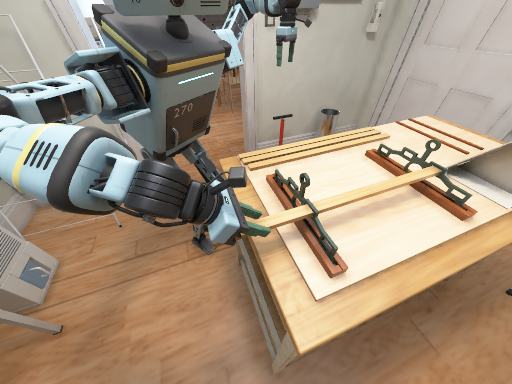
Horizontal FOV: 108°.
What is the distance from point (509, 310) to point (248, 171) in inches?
68.19

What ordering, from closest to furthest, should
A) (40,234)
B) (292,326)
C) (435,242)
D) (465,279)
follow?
(292,326) < (435,242) < (465,279) < (40,234)

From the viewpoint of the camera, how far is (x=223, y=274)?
1.27 metres

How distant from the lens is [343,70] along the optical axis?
1952mm

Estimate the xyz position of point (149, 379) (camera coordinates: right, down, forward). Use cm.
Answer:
(-51.3, 90.3, 90.6)

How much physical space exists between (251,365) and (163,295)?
64.4 centimetres

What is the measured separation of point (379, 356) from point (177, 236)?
1443 mm

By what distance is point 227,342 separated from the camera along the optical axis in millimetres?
1004

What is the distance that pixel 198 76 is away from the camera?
676mm

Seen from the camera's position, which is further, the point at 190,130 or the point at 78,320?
the point at 78,320

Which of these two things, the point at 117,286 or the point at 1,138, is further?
the point at 117,286

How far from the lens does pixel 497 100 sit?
1.32 metres

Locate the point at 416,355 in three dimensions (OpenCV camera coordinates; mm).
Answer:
(815, 830, 955)

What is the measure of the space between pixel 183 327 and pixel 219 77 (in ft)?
4.24

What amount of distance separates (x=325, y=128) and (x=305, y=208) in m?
1.95

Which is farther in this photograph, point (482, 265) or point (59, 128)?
point (482, 265)

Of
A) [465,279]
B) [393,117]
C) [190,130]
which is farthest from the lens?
[393,117]

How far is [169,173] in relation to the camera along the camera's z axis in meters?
0.24

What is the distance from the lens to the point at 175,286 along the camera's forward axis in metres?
1.22

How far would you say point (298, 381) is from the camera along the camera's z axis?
2.931 feet

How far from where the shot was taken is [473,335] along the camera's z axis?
1.01m

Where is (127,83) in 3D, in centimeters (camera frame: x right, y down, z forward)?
(-38.8, -32.8, 56.7)

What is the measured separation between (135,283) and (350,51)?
269.7cm
